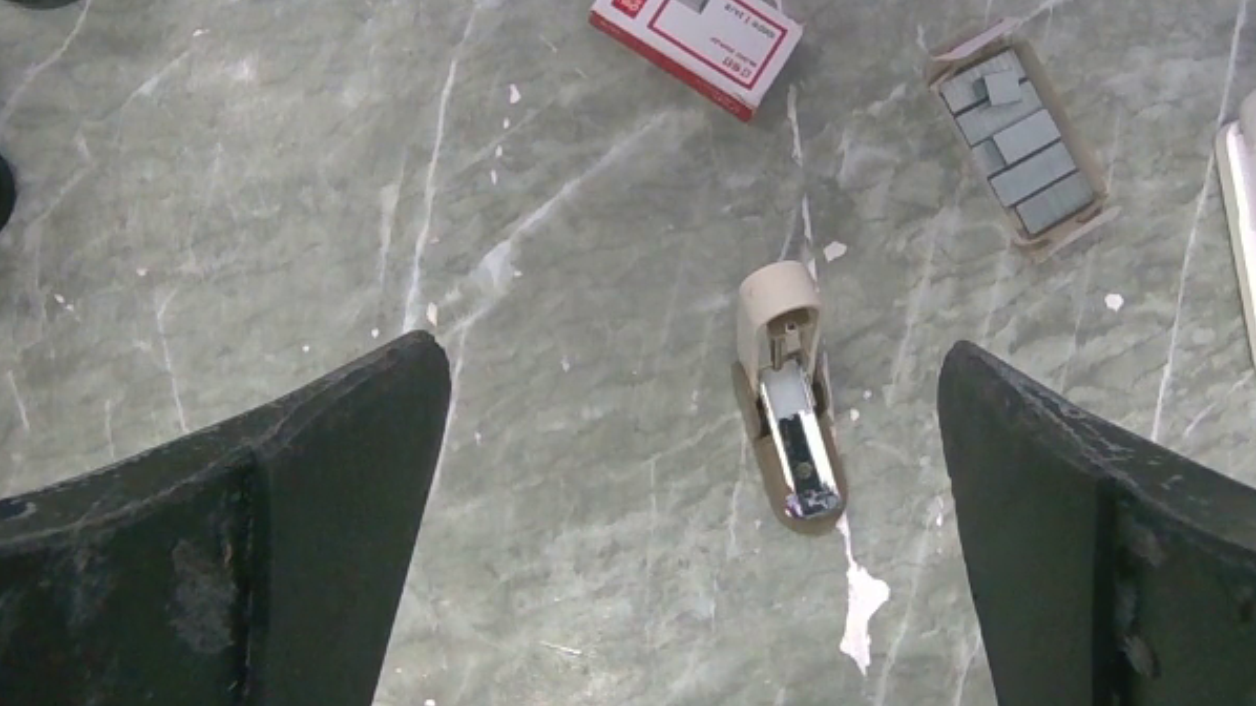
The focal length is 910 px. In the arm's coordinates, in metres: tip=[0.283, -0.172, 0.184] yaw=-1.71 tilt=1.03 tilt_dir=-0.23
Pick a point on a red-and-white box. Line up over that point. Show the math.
Red-and-white box: at (671, 7)
Where the gripper would land: (631, 364)
Error right in the picture ≈ 0.010 m
Error up in the picture ≈ 0.125 m
Picture right, in the arm's axes = (cos(yaw), sin(yaw)) = (cos(-1.71), sin(-1.71)) = (-0.139, -0.990)
Picture up, in the arm's axes = (-sin(yaw), cos(yaw)) = (0.990, -0.139)
Move = error right × picture right + error up × picture up = 0.010 × (-0.139, -0.990) + 0.125 × (0.990, -0.139) = (0.122, -0.027) m
Goal = tip + move = (0.283, -0.172) + (0.122, -0.027) = (0.405, -0.199) m
Distance to move = √(0.122² + (-0.027)²) = 0.125 m
Lined up to begin with (within 0.02 m)? 0.125 ≥ 0.02, so no
